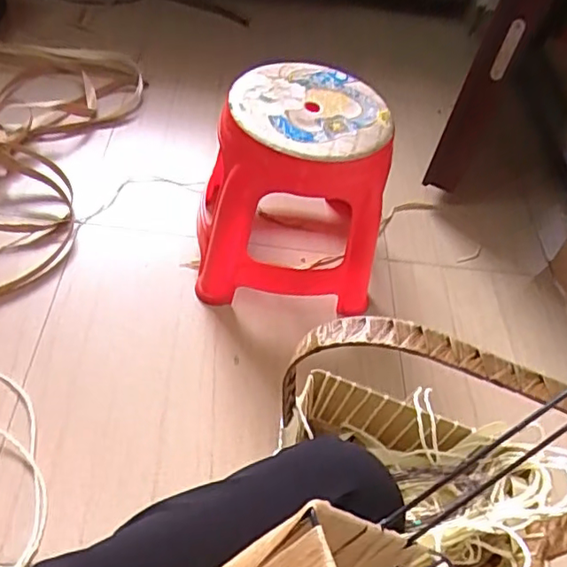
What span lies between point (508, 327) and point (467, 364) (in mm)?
707

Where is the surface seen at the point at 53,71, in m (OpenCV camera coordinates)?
(-0.580, -0.535, 1.482)

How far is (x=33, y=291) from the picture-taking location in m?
1.035

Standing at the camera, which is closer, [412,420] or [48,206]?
[412,420]

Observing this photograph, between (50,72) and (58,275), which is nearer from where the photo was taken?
(58,275)

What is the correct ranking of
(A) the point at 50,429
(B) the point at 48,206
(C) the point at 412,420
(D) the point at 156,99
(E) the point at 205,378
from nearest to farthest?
(C) the point at 412,420 < (A) the point at 50,429 < (E) the point at 205,378 < (B) the point at 48,206 < (D) the point at 156,99

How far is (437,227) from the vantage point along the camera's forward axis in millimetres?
1297

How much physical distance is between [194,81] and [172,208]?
0.864 m

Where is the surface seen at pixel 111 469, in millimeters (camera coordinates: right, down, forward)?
(-257, 278, 875)

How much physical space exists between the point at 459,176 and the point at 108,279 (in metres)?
0.841

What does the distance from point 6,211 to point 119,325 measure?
315 millimetres

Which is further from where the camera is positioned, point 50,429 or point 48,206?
point 48,206

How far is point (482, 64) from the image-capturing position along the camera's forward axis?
1.108 metres

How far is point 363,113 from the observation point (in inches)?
37.20

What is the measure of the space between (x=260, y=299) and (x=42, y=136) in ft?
2.104

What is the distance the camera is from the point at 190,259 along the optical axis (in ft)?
3.629

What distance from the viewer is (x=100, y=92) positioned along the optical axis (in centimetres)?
141.7

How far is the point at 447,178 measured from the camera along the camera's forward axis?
1372 mm

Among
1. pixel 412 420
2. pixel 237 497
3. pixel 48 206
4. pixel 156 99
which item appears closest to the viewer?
pixel 237 497

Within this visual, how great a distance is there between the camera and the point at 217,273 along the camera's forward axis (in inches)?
40.99

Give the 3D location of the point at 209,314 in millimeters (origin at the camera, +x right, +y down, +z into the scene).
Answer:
(-133, 57, 1056)

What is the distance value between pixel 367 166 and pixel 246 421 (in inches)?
17.46

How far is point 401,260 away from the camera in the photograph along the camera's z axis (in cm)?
122.3
